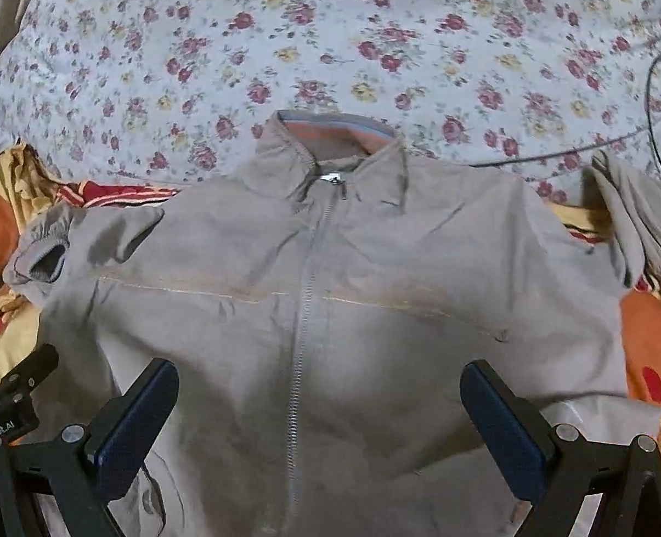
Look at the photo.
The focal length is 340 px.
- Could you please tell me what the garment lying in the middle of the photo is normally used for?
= Wearing on the upper body
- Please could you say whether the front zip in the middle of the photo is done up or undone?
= Done up
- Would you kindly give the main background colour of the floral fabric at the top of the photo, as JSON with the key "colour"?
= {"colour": "white"}
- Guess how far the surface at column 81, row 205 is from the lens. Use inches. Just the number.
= 16.0
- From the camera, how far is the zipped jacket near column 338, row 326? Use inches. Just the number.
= 8.7
